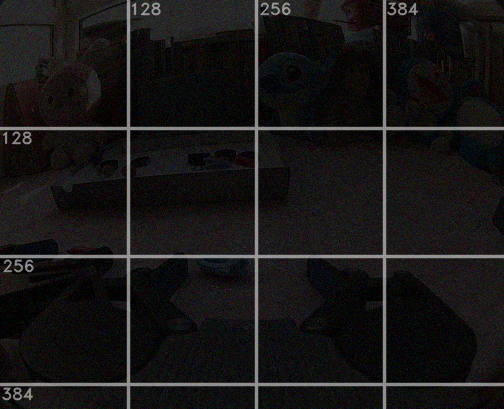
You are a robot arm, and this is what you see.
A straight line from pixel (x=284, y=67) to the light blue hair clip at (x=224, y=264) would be 38 centimeters long.
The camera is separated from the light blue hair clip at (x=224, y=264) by 15 centimeters.
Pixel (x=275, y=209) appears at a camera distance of 23 centimeters.
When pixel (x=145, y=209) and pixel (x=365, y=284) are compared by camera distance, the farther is pixel (x=145, y=209).
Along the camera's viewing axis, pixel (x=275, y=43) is 50 centimeters out.
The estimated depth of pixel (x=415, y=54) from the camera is 46 centimeters.
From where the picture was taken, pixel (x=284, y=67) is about 38 centimeters away.
